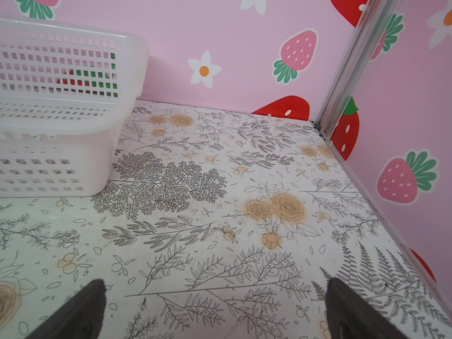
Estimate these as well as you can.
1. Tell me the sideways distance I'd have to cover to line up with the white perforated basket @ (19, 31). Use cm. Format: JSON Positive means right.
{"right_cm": -27.7}
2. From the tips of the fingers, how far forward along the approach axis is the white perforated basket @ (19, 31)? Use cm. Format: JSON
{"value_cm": 30.9}
